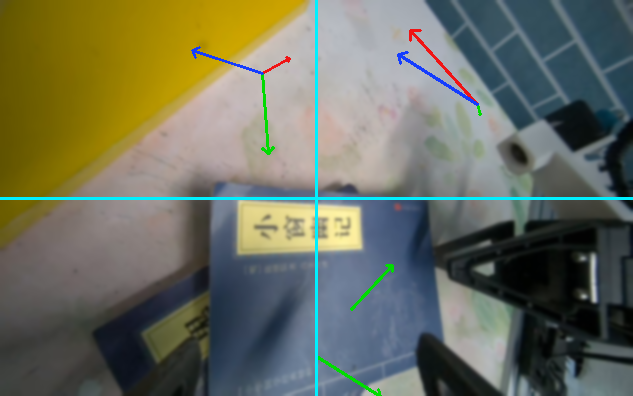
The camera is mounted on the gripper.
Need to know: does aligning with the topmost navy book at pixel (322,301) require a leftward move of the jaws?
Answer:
no
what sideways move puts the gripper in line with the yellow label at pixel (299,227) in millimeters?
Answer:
I'd say 4 mm to the left.
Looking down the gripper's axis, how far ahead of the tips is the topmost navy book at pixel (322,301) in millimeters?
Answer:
44 mm more.
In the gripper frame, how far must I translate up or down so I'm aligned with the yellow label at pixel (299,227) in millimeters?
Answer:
Nudge it 18 mm up.
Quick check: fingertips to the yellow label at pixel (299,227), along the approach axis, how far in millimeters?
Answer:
That'd be 62 mm.
